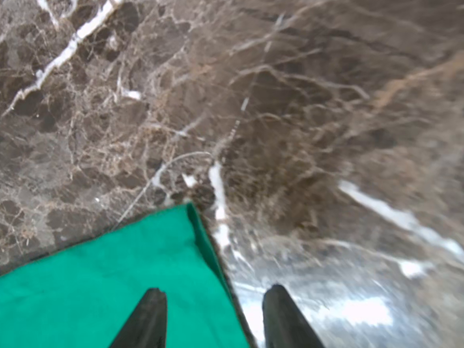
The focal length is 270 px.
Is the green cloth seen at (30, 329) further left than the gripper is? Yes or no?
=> Yes
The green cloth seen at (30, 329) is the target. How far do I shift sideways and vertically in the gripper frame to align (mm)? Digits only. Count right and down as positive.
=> -116, 80
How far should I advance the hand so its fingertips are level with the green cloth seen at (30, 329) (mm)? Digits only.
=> 38
